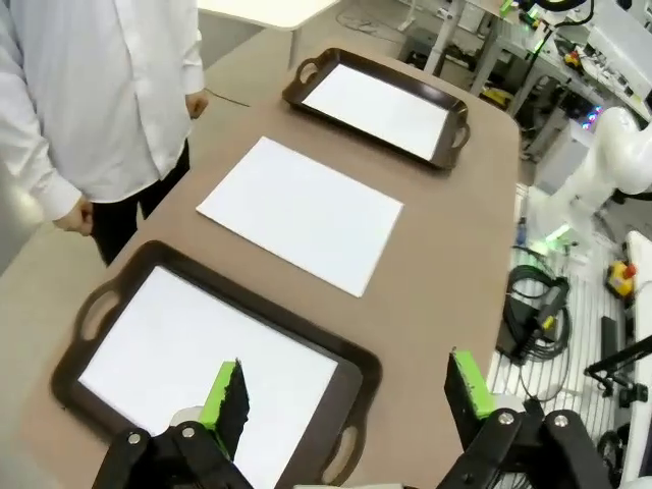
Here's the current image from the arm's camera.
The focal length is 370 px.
Prompt: The spot at x=261, y=31 further away than the floor at x=41, y=280?
Response: Yes

Prompt: When you look at this photo, can you tell me which of the two, the sheet at x=303, y=213 or the spot at x=201, y=273, is positioned farther away from the camera that took it?
Response: The sheet at x=303, y=213

Prompt: I need to know if the spot at x=94, y=68 is closer than 1 metre to the camera.
Response: Yes

Prompt: How far does the camera sit from the spot at x=48, y=306?
Response: 1.22 metres

